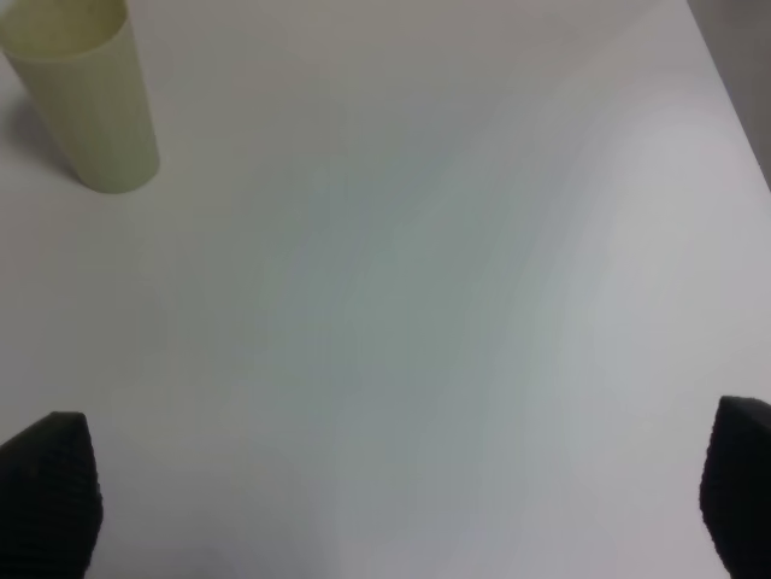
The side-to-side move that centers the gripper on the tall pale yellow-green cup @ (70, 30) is 6.9 inches to the left.
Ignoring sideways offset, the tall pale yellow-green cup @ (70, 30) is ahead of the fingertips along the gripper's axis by 14.1 inches.
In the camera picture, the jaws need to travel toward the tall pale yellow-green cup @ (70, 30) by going up.
